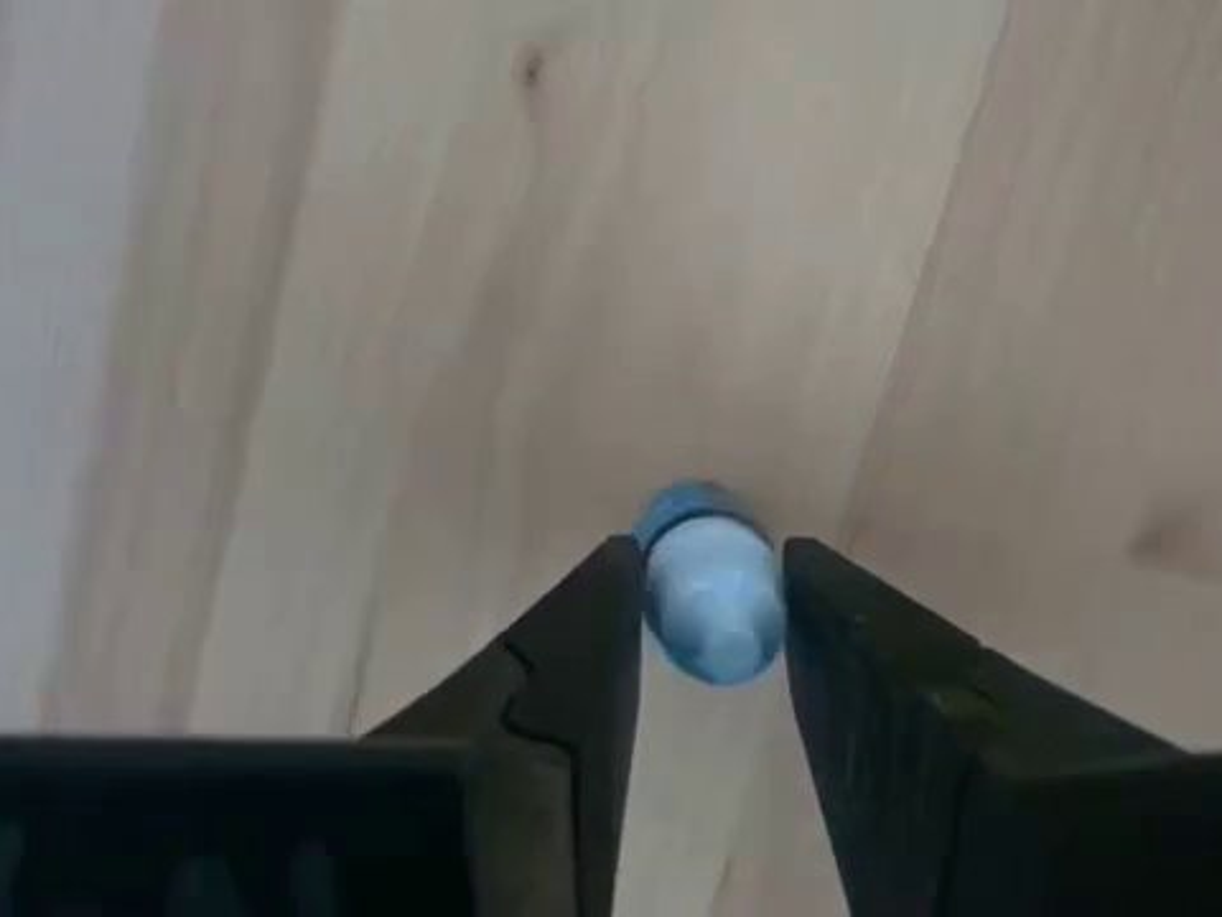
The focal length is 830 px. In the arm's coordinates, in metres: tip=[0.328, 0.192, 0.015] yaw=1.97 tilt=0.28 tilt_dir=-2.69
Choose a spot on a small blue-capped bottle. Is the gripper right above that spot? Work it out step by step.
Small blue-capped bottle: at (706, 612)
Spot straight below the gripper: (713, 600)
Offset right in the image ~ -0.001 m
Offset up in the image ~ 0.003 m
Image right, in the arm's axes = (cos(yaw), sin(yaw)) = (cos(1.97), sin(1.97)) = (-0.389, 0.921)
Image up, in the arm's axes = (-sin(yaw), cos(yaw)) = (-0.921, -0.389)
Move = offset right * image right + offset up * image up = -0.001 * (-0.389, 0.921) + 0.003 * (-0.921, -0.389) = (-0.002, -0.002) m
Target = tip + move = (0.328, 0.192) + (-0.002, -0.002) = (0.326, 0.190) m
Length of the move = sqrt((-0.002)**2 + (-0.002)**2) = 0.003 m
Lined up (within 0.02 m)? 0.003 < 0.02, so yes
